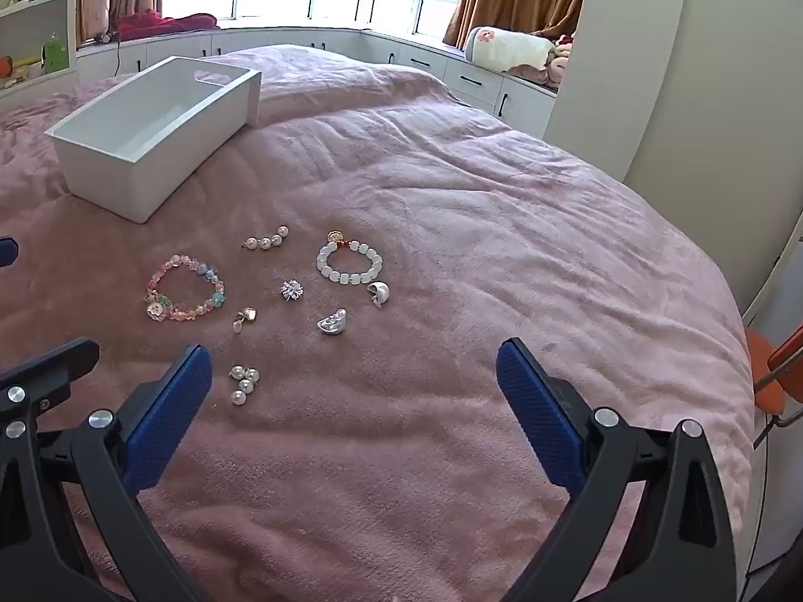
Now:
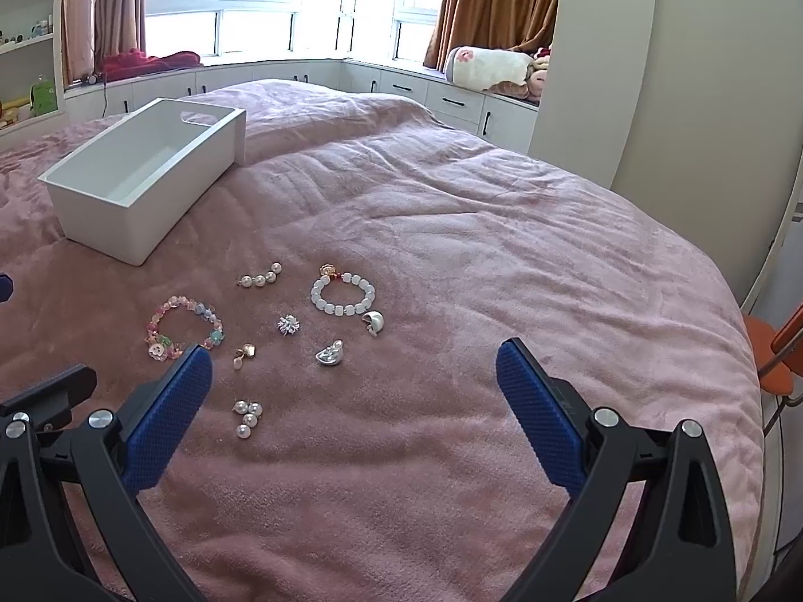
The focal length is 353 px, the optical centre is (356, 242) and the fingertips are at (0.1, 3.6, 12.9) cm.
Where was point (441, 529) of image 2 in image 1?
[433, 513]
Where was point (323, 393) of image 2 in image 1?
[323, 363]
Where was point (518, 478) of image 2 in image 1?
[513, 466]
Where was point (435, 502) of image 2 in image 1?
[428, 484]
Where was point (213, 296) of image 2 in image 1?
[216, 257]
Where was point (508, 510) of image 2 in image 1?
[502, 498]
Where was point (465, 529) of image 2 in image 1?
[457, 514]
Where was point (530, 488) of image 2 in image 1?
[524, 478]
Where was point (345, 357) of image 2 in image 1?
[348, 327]
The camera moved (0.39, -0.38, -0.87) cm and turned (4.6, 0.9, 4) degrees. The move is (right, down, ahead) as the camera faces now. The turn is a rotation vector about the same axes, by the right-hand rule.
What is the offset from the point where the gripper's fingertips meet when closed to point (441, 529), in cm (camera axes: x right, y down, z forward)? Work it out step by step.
Same point in image 1: (433, 513)
Lens distortion: too large to triangulate
Estimated depth ~ 17.3 cm
Right of the camera ~ 5.8 cm
Down from the camera ~ 19.4 cm
Offset = (right, down, depth) - fingertips = (5.8, 19.4, 17.3) - (0.1, 3.6, 12.9) = (5.7, 15.8, 4.4) cm
Would the fingertips close on that exact spot? no
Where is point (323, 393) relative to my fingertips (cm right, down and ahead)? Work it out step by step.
Same point in image 1: (323, 363)
Lens distortion: small
Without the rotation = (323, 363) rotated by (-4.6, -0.9, -4) degrees = (326, 398)
Parallax in y = 398 - 393 = 5 px, too small to triangulate
Estimated depth ~ 27.9 cm
Right of the camera ~ -2.7 cm
Down from the camera ~ 12.9 cm
Offset = (right, down, depth) - fingertips = (-2.7, 12.9, 27.9) - (0.1, 3.6, 12.9) = (-2.8, 9.3, 15.0) cm
Would the fingertips close on that exact spot? no
